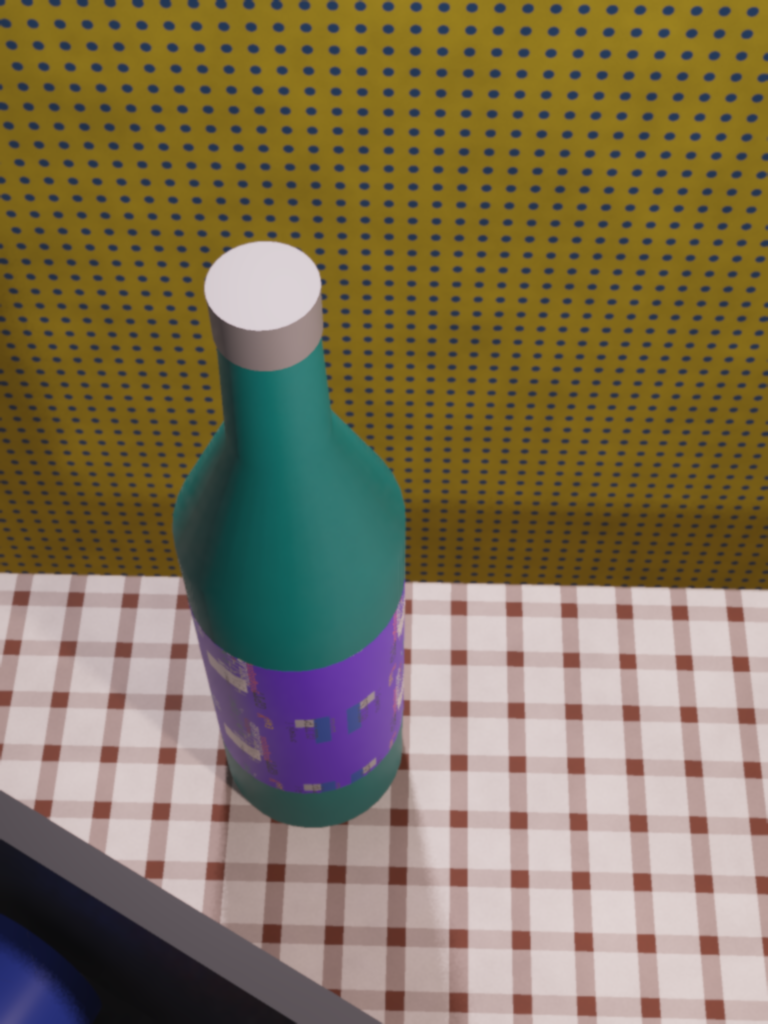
* **the spot at (629, 481) range from camera:** 112.6 centimeters
* **the bottle @ (293, 558) z distance from camera:** 44.7 centimeters
* **the spot at (306, 727) camera depth:** 53.0 centimeters
* **camera depth of the spot at (227, 746):** 59.2 centimeters
* **est. distance the spot at (227, 746) to the bottle @ (293, 558):** 16.9 centimeters
* **distance from camera to the spot at (767, 987):** 58.3 centimeters
* **sensor-to-spot at (99, 982) distance:** 57.5 centimeters
